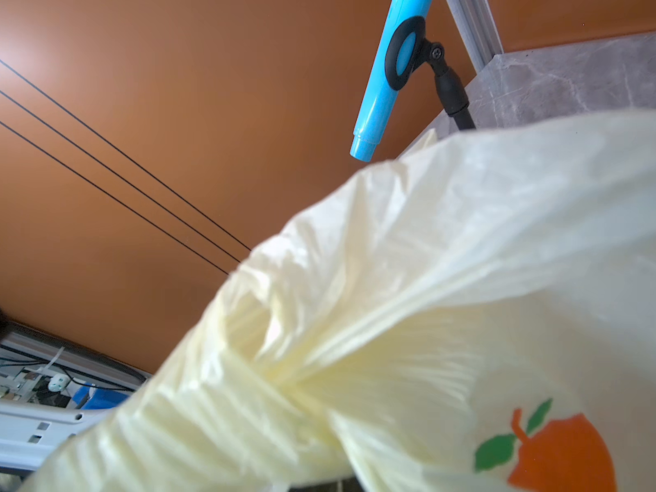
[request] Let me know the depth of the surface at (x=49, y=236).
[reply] 50.1 centimeters.
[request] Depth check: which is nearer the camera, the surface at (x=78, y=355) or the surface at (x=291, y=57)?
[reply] The surface at (x=291, y=57).
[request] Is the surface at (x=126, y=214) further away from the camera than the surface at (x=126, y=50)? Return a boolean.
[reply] True
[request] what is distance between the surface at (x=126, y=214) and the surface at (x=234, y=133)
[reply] 23.9 centimeters.
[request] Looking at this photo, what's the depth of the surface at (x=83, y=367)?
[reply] 61.0 centimeters.
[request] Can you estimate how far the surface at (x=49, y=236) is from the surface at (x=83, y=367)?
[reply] 27.7 centimeters.
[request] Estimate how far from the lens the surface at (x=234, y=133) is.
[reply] 49.7 centimeters.
